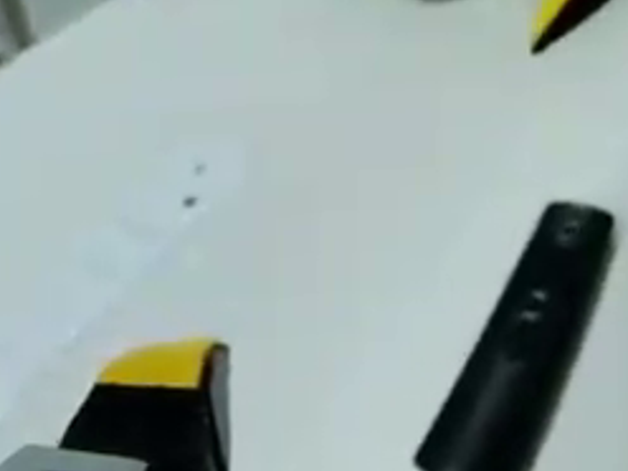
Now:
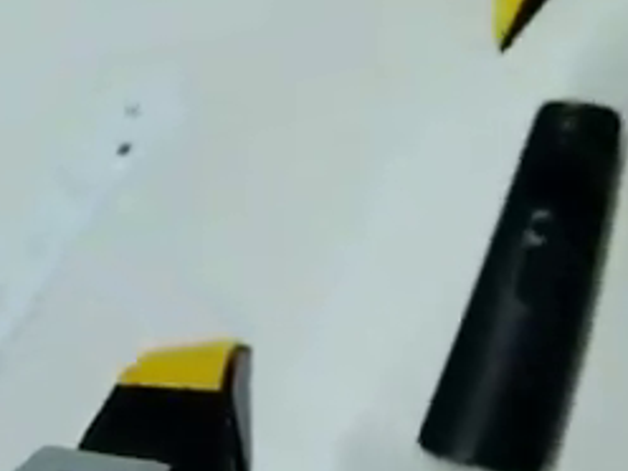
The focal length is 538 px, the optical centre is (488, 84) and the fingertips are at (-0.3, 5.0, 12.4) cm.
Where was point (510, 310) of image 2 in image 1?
[504, 369]
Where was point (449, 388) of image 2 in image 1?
[446, 421]
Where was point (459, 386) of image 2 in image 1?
[454, 420]
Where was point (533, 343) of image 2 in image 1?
[519, 393]
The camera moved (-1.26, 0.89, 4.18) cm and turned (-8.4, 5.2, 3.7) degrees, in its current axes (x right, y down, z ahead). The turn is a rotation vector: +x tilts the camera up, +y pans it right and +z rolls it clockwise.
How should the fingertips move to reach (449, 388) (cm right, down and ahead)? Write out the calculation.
In image 1: (446, 421)
Lens distortion: too large to triangulate
Depth ≈ 14.4 cm
Right of the camera ≈ -1.2 cm
Down from the camera ≈ 9.2 cm
From the fingertips = (right, down, depth) - fingertips = (-1.2, 9.2, 14.4) - (-0.3, 5.0, 12.4) = (-0.9, 4.2, 2.0) cm
Is that point where the fingertips would close? no
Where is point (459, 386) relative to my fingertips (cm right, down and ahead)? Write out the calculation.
In image 1: (454, 420)
Lens distortion: too large to triangulate
Depth ≈ 14.4 cm
Right of the camera ≈ -0.9 cm
Down from the camera ≈ 9.1 cm
From the fingertips = (right, down, depth) - fingertips = (-0.9, 9.1, 14.4) - (-0.3, 5.0, 12.4) = (-0.6, 4.1, 2.0) cm
Is that point where the fingertips would close? no
